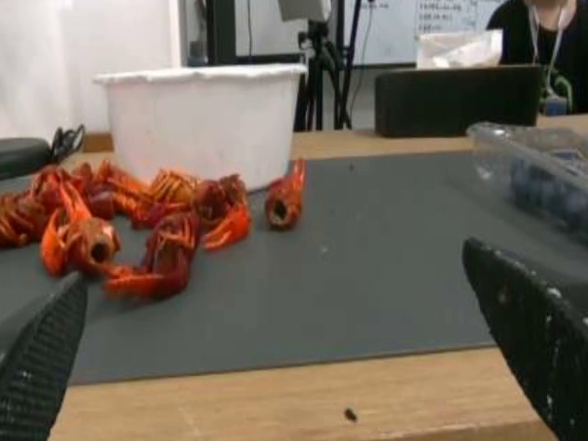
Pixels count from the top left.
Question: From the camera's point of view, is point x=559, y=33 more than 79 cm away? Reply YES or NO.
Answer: YES

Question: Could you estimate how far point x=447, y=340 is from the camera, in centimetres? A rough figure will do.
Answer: That's 22 cm.

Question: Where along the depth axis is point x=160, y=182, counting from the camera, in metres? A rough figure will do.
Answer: Roughly 0.38 m from the viewpoint.

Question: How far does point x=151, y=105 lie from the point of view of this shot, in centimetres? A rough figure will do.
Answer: It's 40 cm away.

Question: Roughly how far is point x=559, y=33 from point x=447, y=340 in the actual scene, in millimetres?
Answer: It's about 2078 mm.

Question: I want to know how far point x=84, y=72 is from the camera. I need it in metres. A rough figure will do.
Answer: Its depth is about 0.69 m.

